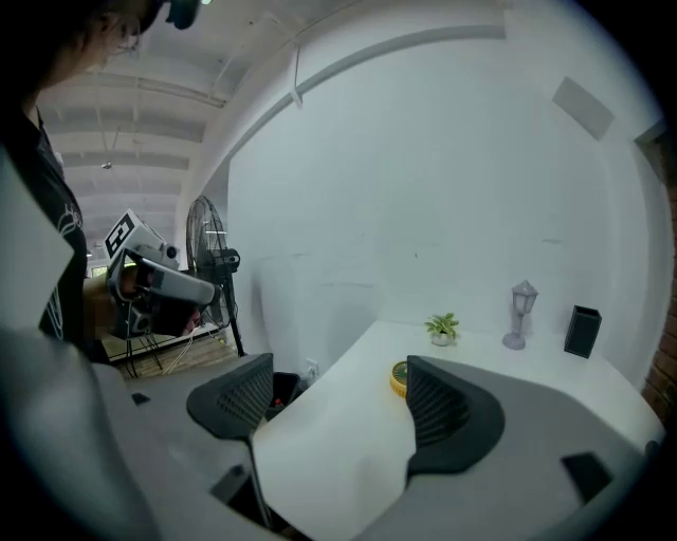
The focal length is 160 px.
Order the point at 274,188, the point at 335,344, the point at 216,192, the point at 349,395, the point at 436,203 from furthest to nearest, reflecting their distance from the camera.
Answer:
the point at 216,192 > the point at 274,188 > the point at 335,344 > the point at 436,203 > the point at 349,395

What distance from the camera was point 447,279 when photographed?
1.523ft

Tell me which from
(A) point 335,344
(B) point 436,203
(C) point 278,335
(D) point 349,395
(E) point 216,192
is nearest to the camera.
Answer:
(D) point 349,395

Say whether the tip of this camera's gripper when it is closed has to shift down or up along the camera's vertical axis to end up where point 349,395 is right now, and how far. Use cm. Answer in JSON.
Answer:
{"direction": "down", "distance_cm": 19.0}

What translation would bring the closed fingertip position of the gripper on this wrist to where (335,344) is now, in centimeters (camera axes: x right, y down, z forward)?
(-0.7, 30.2, 64.4)

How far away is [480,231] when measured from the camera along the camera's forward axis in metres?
0.390

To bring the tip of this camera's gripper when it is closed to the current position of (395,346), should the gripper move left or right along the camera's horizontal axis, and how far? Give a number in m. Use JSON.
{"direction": "right", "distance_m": 0.173}

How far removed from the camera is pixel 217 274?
80.4 centimetres

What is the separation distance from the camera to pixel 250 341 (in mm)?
1278

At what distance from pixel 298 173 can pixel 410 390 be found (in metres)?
0.927

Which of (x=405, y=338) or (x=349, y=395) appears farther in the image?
(x=405, y=338)

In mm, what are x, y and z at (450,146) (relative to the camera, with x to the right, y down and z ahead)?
(377, -431, 390)

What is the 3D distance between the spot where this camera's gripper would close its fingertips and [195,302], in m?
0.154

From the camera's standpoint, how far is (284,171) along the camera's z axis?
80.5cm

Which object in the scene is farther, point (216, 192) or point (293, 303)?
point (216, 192)

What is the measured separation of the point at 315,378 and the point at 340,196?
1011mm

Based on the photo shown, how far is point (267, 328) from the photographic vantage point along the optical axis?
1073mm

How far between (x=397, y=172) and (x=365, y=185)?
0.427ft

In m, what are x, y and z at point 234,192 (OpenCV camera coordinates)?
(-0.911, -0.704, 1.164)

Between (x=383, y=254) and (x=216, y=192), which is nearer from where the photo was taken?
(x=383, y=254)

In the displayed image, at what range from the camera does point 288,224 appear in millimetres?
826

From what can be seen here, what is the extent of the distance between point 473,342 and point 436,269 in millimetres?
258

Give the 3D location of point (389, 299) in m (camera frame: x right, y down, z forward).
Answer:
(0.193, 0.100, 0.584)

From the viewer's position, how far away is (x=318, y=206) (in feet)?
2.307

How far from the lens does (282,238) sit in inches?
33.81

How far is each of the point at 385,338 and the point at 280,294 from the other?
676 mm

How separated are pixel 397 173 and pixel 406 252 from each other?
28.9 cm
